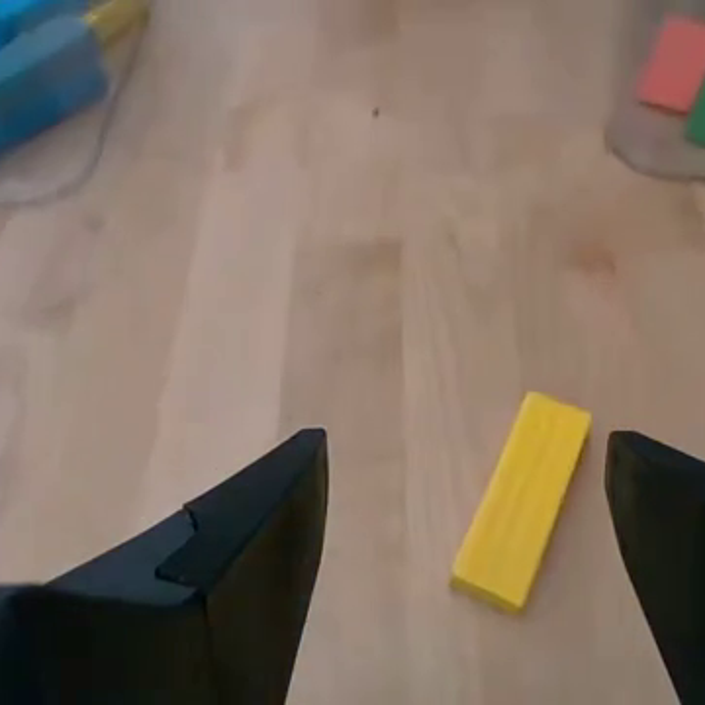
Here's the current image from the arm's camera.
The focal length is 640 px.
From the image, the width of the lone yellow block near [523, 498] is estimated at 2.5 cm.
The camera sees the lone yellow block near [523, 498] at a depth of 20.8 cm.
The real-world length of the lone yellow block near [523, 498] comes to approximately 7.4 cm.
